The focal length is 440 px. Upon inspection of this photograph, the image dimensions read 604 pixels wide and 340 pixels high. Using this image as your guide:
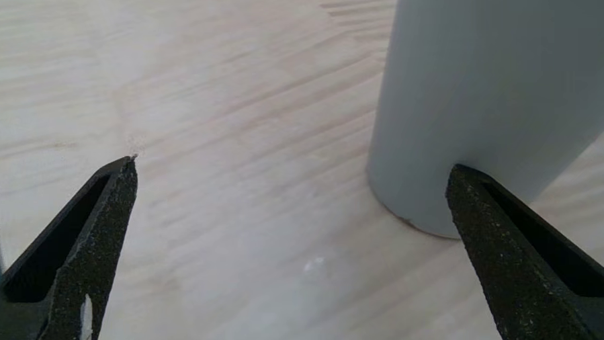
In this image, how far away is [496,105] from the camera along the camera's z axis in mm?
119

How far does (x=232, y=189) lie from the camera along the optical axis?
0.597ft

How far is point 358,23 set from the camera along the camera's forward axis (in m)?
0.277

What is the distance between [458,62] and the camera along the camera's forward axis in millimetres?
117

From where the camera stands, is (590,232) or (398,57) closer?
(398,57)

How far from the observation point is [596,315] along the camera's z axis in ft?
0.262

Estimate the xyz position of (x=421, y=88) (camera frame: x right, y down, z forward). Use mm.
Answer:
(33, -23, 130)

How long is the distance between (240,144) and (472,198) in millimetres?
109

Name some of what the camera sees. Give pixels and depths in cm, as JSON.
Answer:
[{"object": "cup", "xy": [508, 63], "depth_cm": 11.0}]

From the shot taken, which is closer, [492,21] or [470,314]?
[492,21]

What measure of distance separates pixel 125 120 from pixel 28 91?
5.8cm

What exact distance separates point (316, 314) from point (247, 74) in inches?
5.37

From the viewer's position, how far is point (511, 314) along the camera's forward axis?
10.0cm

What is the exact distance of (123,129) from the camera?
0.199 m

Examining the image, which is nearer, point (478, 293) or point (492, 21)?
point (492, 21)

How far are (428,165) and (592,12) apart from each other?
0.198 feet

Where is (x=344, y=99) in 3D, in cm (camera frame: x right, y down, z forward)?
(2.1, -3.6, 22.7)

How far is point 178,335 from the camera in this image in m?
0.139
